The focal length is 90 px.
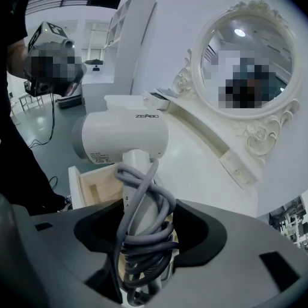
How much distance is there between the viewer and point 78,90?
1.430 meters

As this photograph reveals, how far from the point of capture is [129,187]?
10.0 centimetres

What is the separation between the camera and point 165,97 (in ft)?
1.530

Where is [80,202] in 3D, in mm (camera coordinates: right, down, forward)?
(-164, 111, 156)

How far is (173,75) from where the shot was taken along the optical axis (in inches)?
20.64

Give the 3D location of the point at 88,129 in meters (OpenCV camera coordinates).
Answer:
(-0.087, -0.033, 0.104)

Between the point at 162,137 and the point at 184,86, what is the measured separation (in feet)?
1.827

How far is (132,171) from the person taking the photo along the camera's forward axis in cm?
10.1

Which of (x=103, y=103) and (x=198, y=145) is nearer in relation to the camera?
(x=198, y=145)

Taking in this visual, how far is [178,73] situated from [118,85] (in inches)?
30.50

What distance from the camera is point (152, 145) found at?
0.123 m

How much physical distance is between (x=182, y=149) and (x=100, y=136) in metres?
0.288

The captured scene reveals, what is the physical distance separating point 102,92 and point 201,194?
128.6cm

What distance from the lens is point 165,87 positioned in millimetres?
616

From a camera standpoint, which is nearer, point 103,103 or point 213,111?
point 213,111

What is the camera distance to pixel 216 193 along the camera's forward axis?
24.3cm

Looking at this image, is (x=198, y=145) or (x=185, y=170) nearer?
(x=185, y=170)
